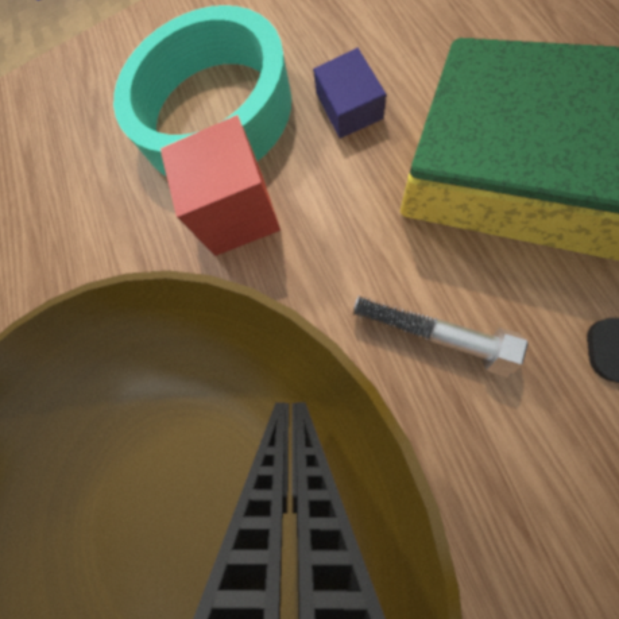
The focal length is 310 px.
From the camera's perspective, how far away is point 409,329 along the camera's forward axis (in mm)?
132

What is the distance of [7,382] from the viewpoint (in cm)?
12.1

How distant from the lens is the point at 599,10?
17.1 centimetres

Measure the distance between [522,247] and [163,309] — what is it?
0.506ft

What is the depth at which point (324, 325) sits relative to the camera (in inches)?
5.71

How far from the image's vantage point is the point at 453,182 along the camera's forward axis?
12.3cm

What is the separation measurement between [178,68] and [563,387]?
0.261m

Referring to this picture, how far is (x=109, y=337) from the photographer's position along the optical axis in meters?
0.129

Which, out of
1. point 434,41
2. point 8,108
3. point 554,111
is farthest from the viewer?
point 8,108

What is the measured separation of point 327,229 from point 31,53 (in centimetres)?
199.3

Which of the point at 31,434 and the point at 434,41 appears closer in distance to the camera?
the point at 31,434

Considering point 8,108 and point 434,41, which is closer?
point 434,41

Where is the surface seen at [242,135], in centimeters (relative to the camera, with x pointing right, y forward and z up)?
(-2.9, 13.4, 7.3)

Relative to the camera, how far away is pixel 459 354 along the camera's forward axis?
5.28 inches

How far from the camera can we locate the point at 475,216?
0.449ft

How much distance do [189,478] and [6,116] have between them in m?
0.284

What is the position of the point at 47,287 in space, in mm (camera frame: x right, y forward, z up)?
(-151, 172, 12)
